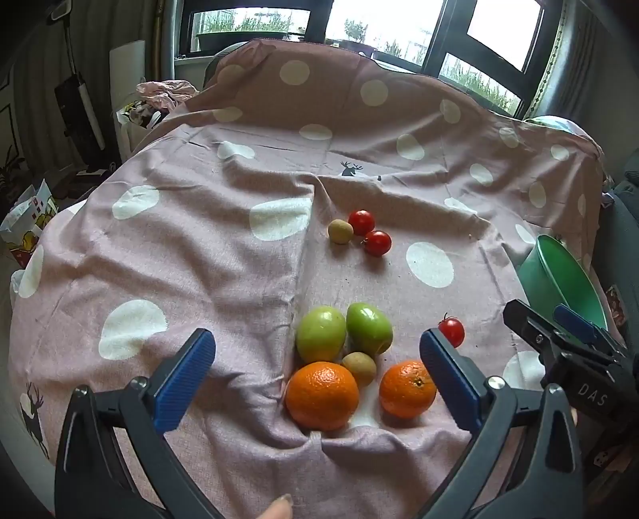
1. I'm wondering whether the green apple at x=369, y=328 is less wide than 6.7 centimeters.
Yes
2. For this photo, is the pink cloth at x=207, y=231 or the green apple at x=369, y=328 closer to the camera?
The green apple
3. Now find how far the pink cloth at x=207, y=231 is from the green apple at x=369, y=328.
17.8 centimeters
